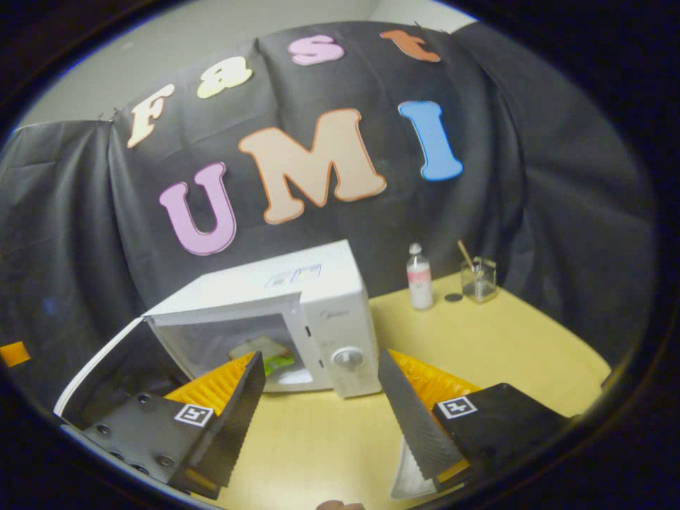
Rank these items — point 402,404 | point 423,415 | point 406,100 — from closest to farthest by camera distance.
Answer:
point 423,415 → point 402,404 → point 406,100

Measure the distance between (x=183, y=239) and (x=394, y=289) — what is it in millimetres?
706

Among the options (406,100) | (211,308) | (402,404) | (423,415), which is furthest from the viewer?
(406,100)

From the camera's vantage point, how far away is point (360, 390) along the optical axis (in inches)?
12.42

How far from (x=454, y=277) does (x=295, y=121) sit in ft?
2.437

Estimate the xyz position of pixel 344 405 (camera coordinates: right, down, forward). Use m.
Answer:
(0.017, 0.302, 0.320)

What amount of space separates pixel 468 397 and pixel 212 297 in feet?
1.296

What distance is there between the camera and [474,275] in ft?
1.761

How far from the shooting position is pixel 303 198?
24.14 inches

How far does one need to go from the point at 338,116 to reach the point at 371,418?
813 mm

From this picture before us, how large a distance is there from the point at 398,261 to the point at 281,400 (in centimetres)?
53.2

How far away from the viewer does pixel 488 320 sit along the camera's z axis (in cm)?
43.4

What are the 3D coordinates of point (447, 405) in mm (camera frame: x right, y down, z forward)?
(47, 69, 65)

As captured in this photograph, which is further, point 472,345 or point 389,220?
point 389,220

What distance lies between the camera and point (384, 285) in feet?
2.284

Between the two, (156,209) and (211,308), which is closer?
(211,308)

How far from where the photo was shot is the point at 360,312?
0.271m

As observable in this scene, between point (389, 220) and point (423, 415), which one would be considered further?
point (389, 220)

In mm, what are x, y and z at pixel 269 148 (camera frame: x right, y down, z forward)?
(-194, -351, 563)

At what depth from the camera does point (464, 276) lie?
579 millimetres

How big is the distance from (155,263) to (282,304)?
0.632 m

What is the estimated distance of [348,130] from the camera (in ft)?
1.851

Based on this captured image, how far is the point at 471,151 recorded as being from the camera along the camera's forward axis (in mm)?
587
